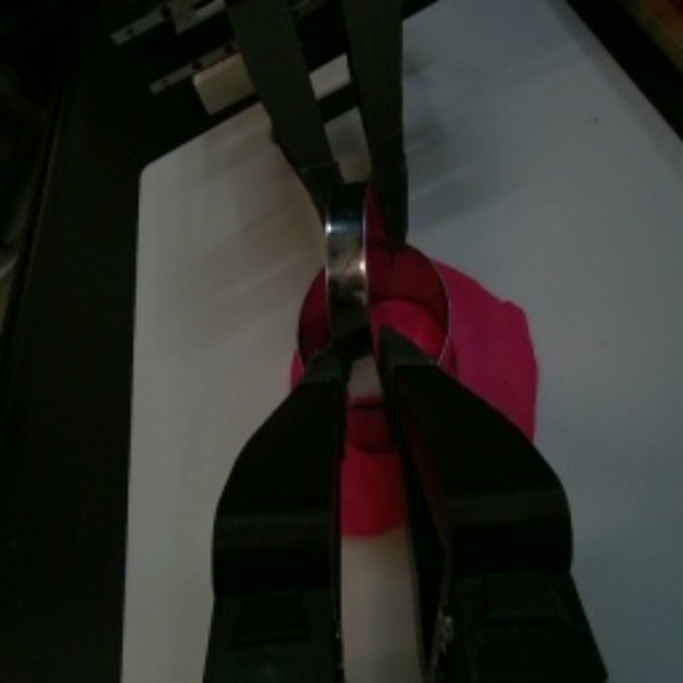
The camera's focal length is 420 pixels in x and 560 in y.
* **closest to lens, the surface at (270, 617) or the surface at (390, 161):** the surface at (270, 617)
* **distance from the surface at (388, 148) to the surface at (513, 577):** 5.9 inches
* **farther-by the surface at (404, 422) vs the surface at (470, 478):** 1.1 inches
